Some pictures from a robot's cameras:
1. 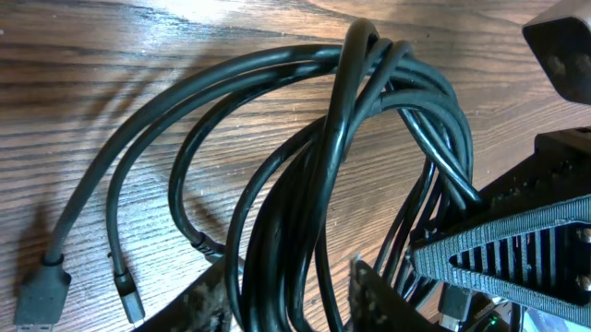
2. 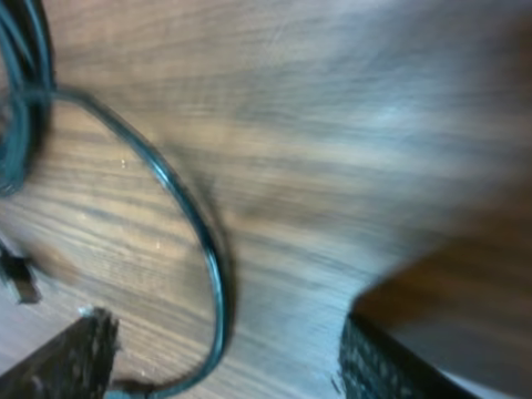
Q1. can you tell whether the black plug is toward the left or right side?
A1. left

